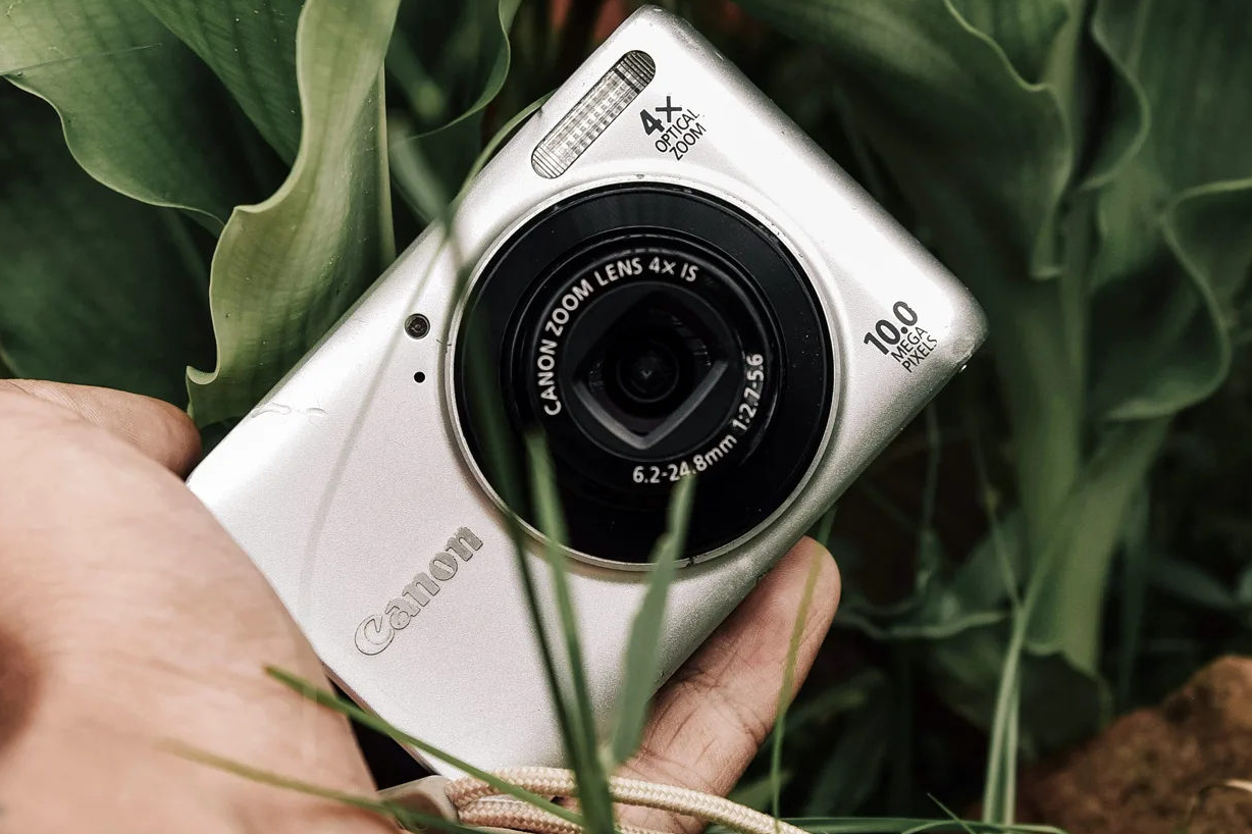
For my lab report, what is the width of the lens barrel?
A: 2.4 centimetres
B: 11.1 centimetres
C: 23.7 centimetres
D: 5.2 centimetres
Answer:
D
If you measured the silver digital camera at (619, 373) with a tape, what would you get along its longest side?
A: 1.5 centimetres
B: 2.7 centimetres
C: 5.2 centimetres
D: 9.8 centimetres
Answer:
D
